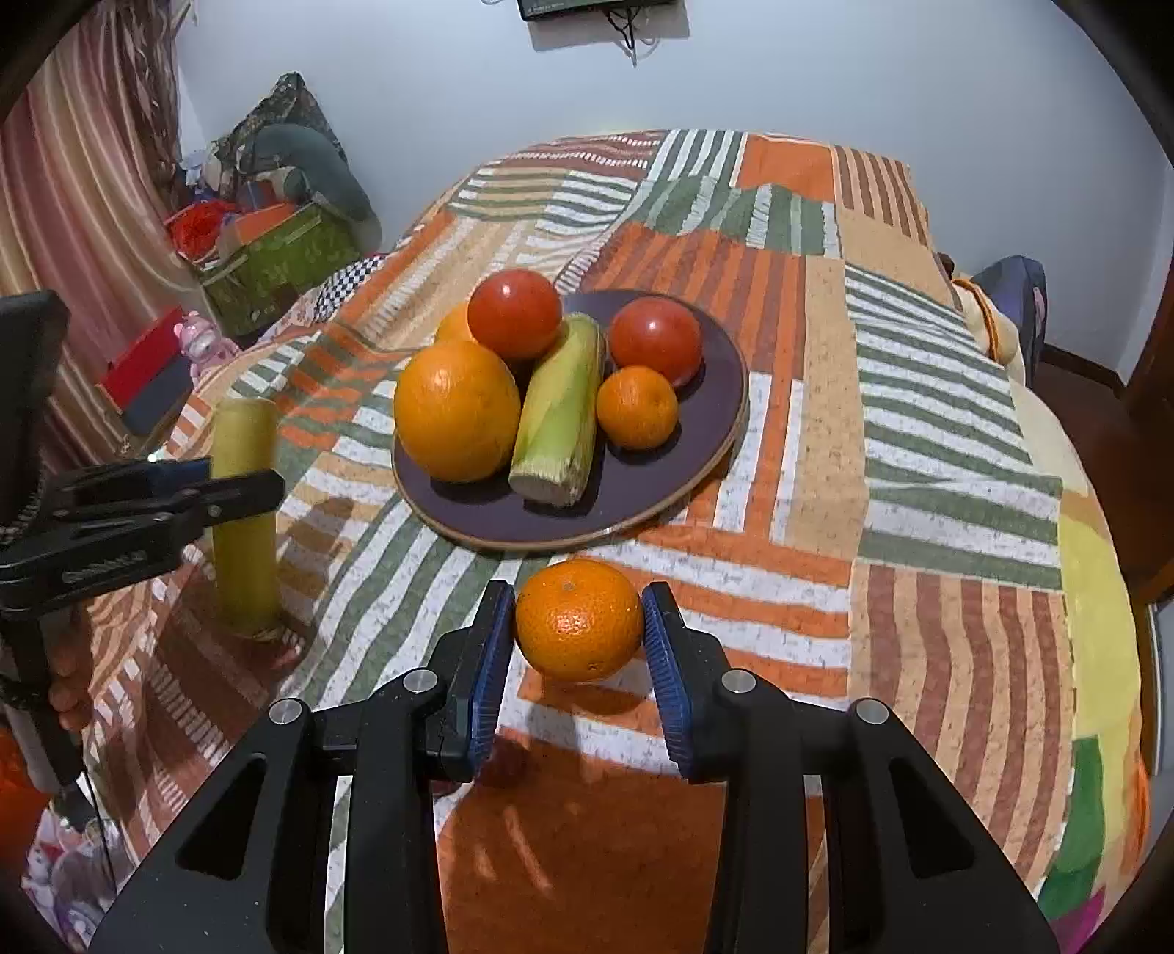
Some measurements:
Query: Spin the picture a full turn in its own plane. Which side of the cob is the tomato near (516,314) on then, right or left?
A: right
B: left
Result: A
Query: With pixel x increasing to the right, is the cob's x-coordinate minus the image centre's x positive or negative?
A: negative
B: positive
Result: A
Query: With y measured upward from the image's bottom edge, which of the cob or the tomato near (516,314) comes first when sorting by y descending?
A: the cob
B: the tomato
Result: B
